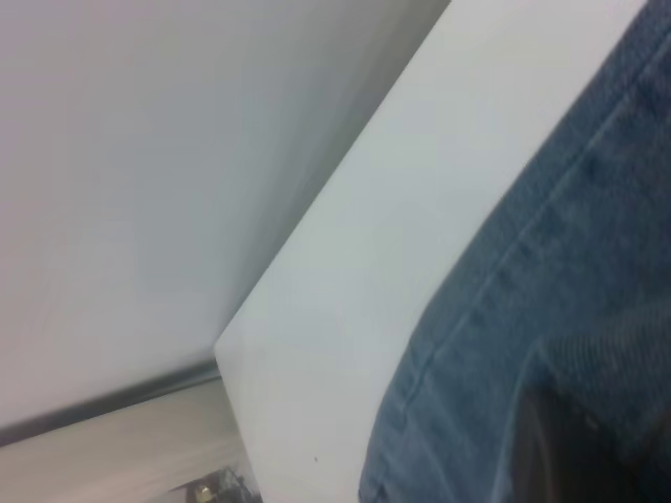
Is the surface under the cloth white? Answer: Yes, it is white.
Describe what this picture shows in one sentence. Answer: A blue cloth lies on a white surface beside a plain grey area, with a dark, blurry shape in the lower right corner.
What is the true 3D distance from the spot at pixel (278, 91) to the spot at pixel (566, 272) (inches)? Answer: 7.2 inches
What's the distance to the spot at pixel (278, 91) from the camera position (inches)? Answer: 13.8 inches
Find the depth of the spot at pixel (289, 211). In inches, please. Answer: 20.7 inches
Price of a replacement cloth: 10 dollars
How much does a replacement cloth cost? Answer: 10 dollars
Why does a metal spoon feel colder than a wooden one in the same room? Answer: Metal conducts heat away from your hand faster than wood does.
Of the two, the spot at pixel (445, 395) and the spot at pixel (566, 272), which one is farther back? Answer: The spot at pixel (445, 395)
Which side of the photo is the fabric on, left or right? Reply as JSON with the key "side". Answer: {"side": "right"}
